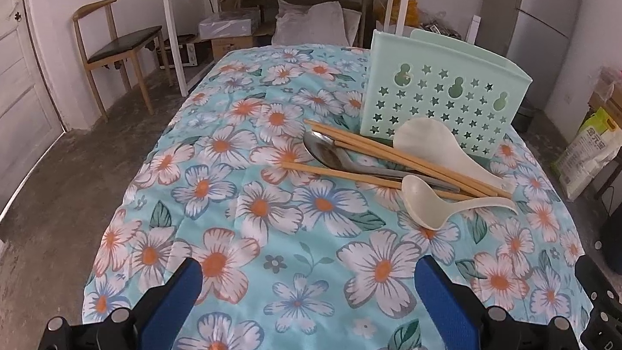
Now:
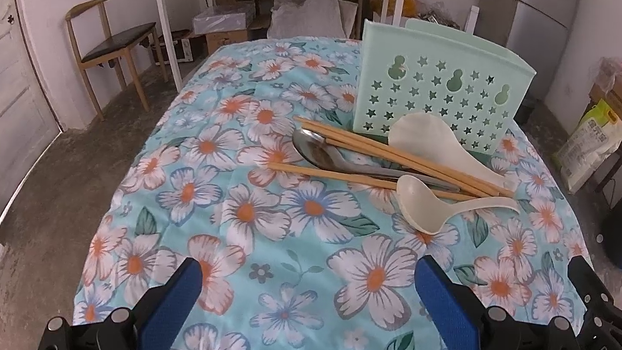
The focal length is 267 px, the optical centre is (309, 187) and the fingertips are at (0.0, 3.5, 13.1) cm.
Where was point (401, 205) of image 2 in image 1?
[406, 202]
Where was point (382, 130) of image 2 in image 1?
[388, 134]
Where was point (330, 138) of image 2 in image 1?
[338, 140]
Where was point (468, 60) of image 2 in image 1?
[469, 69]
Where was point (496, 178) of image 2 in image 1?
[494, 180]
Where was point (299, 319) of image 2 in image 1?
[312, 306]
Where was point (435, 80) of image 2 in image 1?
[438, 87]
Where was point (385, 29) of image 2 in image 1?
[392, 39]
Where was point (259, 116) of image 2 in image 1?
[270, 118]
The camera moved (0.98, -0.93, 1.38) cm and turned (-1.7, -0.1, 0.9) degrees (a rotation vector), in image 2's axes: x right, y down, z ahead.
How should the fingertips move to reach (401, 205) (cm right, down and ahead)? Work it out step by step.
Match in image 1: (406, 202)
Lens distortion: small
Corrected for the turn = (406, 202) rotated by (1.7, 0.1, -0.9) degrees = (407, 193)
Shift in y = 193 - 205 = -12 px
Pixels from centre = 193 - 187 = 6 px
Depth = (focal length × move down - pixels from centre × move ahead) / shift = (267 × (-0.93) - 6 × 1.38) / (-12) = (-248.31 - 8.28) / (-12) = -256.59 / (-12) = 21.4 cm
Right of the camera ≈ 7.7 cm
Down from the camera ≈ 1.5 cm
Offset = (right, down, depth) - fingertips = (7.7, 1.5, 21.4) - (0.0, 3.5, 13.1) = (7.7, -2.0, 8.3) cm
Between the fingers? no
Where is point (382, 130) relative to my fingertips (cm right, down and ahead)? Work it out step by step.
Match in image 1: (388, 134)
Lens distortion: small
Corrected for the turn = (388, 134) rotated by (1.7, 0.1, -0.9) degrees = (388, 124)
Shift in x = 388 - 382 = 6 px, too small to triangulate
Estimated depth ≈ 26.7 cm
Right of the camera ≈ 7.7 cm
Down from the camera ≈ -5.9 cm
Offset = (right, down, depth) - fingertips = (7.7, -5.9, 26.7) - (0.0, 3.5, 13.1) = (7.7, -9.4, 13.6) cm
Between the fingers? no
